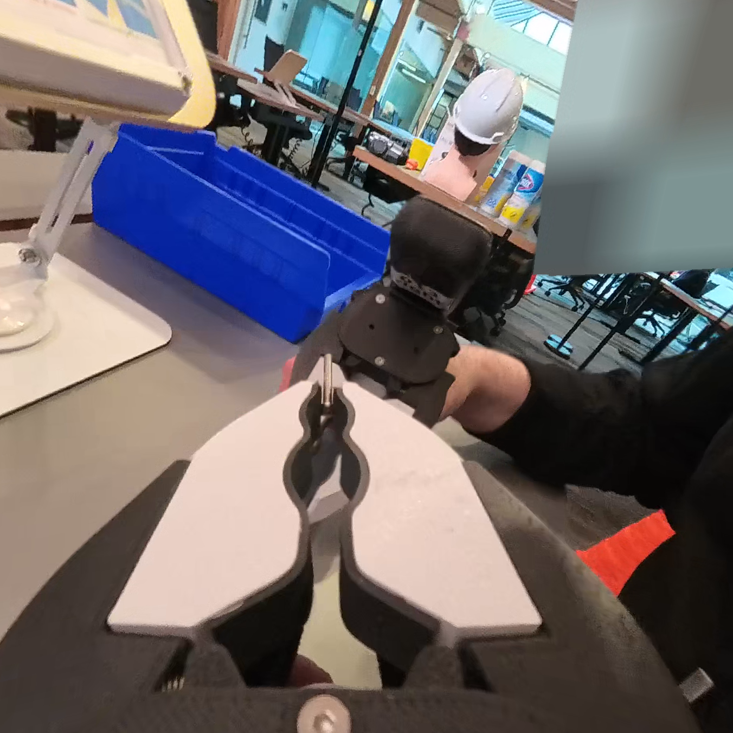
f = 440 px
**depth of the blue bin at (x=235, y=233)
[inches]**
around 16.6 in

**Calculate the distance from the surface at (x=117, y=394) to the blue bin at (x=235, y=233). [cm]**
around 20.1 cm

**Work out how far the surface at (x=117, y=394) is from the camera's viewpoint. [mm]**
around 285 mm

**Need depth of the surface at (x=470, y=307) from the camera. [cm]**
around 251.8 cm

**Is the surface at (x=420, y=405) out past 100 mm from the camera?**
yes

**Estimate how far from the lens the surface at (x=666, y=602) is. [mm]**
around 259 mm

